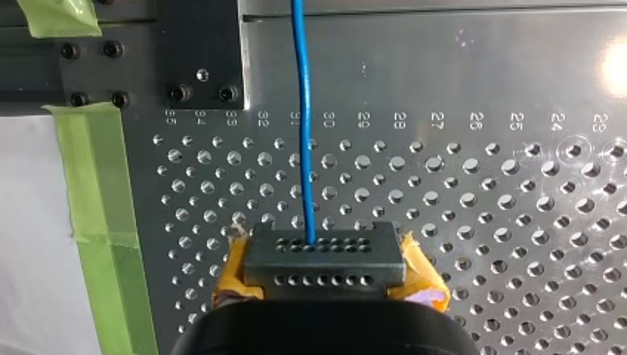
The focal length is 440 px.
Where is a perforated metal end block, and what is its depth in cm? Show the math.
Pixel: (346, 268)
Opposite edges: (246, 260), (402, 260)
Apparent size = 402 - 246 = 156 px
Physical size: about 3.9 cm
Distance = focal length * physical size / apparent size = 440 * 3.9 / 156 = 11.0 cm
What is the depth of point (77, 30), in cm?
26.9
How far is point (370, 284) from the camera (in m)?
0.110
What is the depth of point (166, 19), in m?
0.255
